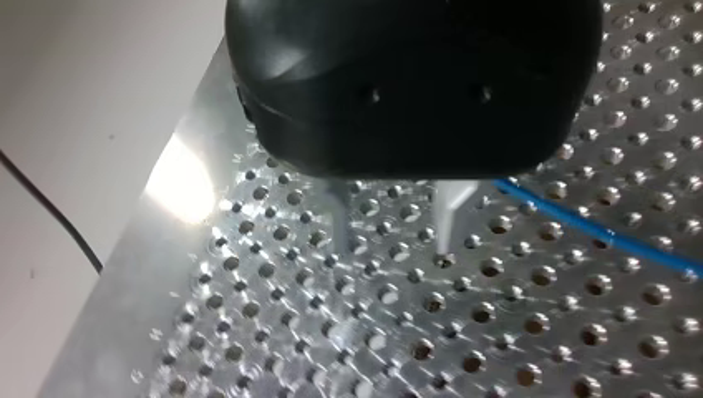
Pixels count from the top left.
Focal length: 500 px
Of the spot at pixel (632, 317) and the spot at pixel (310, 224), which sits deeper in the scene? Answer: the spot at pixel (310, 224)
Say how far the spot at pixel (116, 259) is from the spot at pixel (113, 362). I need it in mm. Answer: 54mm
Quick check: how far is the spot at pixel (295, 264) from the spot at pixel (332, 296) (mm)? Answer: 25mm
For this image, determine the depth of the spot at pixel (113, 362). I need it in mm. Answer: 238mm
